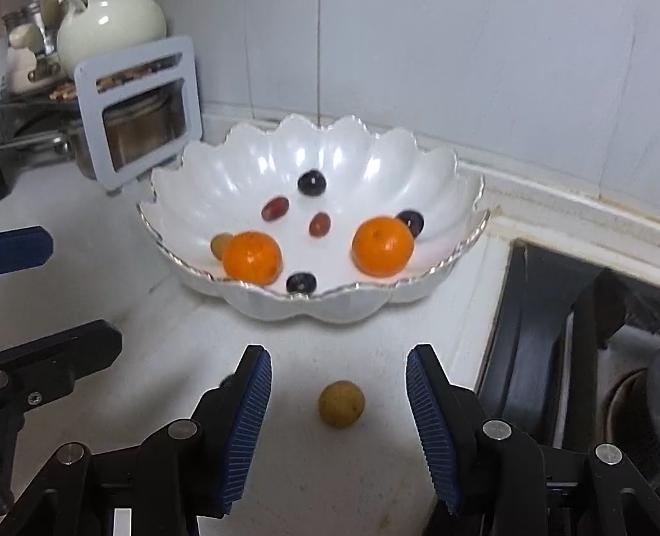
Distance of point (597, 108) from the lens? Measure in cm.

about 29.8 centimeters

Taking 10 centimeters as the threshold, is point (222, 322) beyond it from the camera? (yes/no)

yes

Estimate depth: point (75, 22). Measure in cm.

about 34.4 centimeters

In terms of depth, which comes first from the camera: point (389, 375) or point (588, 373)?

point (588, 373)

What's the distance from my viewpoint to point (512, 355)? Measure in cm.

about 25.1 centimeters

